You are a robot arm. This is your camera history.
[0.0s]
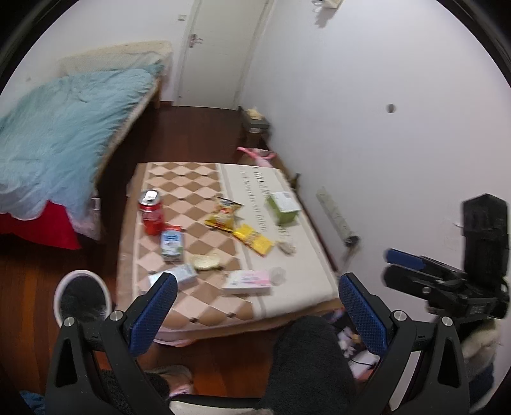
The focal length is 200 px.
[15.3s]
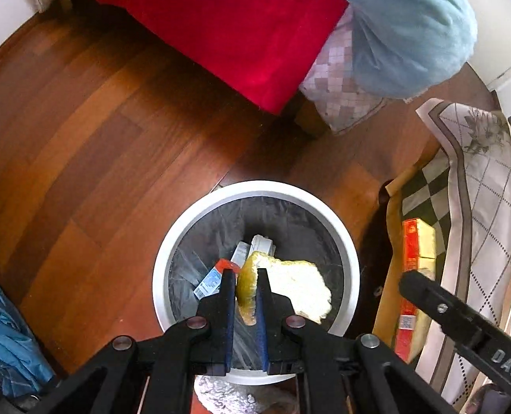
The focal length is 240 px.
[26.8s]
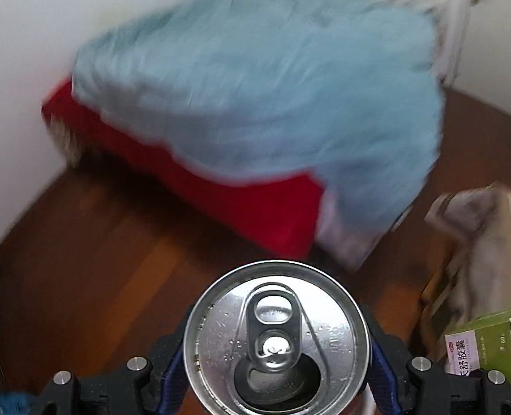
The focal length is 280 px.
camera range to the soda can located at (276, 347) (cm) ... 7
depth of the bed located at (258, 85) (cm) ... 47
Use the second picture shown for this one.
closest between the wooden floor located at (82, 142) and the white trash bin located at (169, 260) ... white trash bin
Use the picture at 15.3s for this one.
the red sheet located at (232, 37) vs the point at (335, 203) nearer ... red sheet located at (232, 37)
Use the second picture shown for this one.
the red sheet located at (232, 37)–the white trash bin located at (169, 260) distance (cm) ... 42
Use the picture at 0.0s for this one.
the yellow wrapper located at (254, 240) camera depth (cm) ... 53
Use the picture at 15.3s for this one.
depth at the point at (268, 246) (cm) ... 42
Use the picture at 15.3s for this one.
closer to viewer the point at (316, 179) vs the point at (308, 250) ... point at (308, 250)
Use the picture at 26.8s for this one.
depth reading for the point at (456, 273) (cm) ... 47
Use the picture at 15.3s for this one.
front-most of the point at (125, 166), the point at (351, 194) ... point at (125, 166)
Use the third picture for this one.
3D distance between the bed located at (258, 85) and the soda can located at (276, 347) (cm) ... 47
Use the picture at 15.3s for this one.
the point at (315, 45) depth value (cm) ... 33
